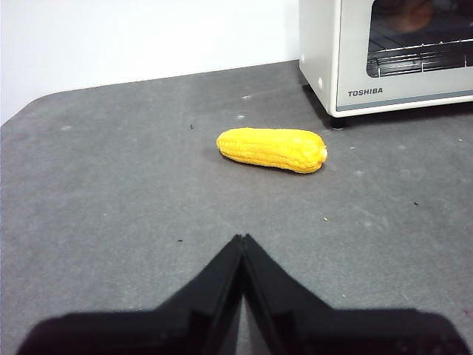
Say the move that gets the fingers lined up with the potato @ (413, 14). Report lengths in meters. Format: JSON Use signs: + is right and up. Answer: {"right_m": 0.18, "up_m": 0.11}
Checking: how far is the potato @ (413, 14) from my camera right now (meters)? Format: JSON Answer: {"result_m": 0.35}
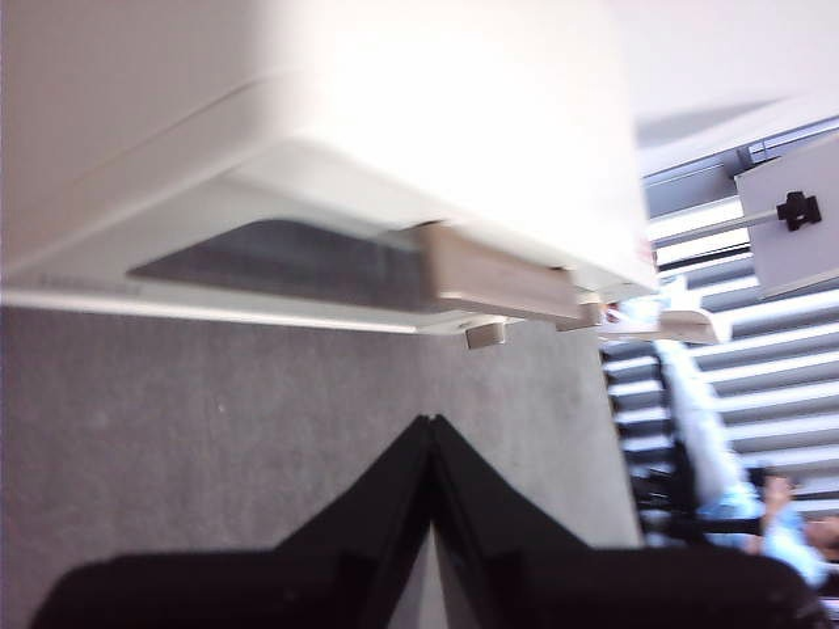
Say the move that gets the fingers lined up with the oven @ (395, 118). Report lengths in meters. Format: JSON Use signs: + is right and up. Answer: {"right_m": -0.01, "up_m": 0.06}
Checking: how far is the oven @ (395, 118) from my camera right now (meters)? Format: JSON Answer: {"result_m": 0.16}
